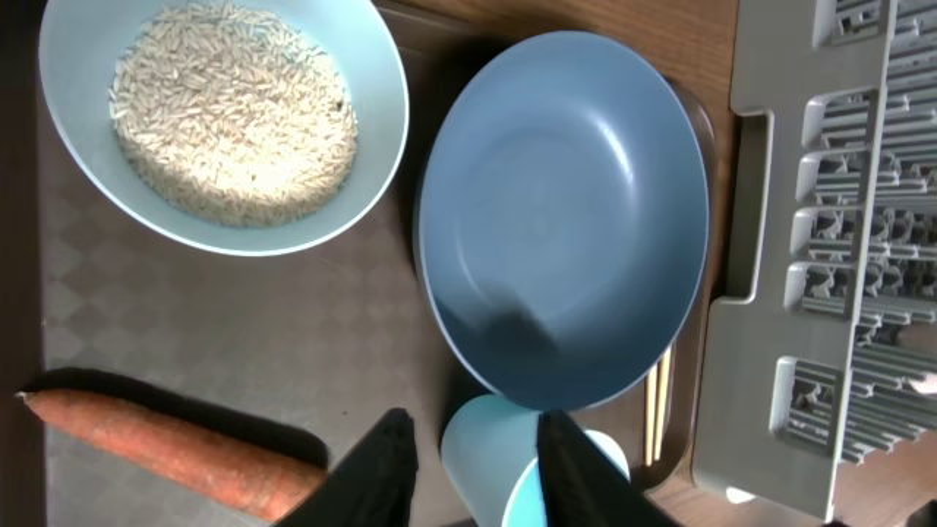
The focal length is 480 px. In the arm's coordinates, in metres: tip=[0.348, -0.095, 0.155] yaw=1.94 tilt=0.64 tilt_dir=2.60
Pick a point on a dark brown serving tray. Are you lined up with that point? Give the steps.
Dark brown serving tray: pixel (295, 341)
Going straight down, the gripper lands at: (303, 308)
Gap right in the picture ≈ -0.004 m
Gap up in the picture ≈ -0.017 m
Picture right, in the arm's axes = (cos(yaw), sin(yaw)) = (cos(1.94), sin(1.94)) = (-0.361, 0.933)
Picture up, in the arm's axes = (-sin(yaw), cos(yaw)) = (-0.933, -0.361)
Move = gap right × picture right + gap up × picture up = -0.004 × (-0.361, 0.933) + (-0.017) × (-0.933, -0.361) = (0.017, 0.002) m
Goal = tip + move = (0.348, -0.095) + (0.017, 0.002) = (0.365, -0.093) m
Length of the move = √(0.017² + 0.002²) = 0.017 m
Lined up (within 0.02 m)? 0.017 < 0.02, so yes
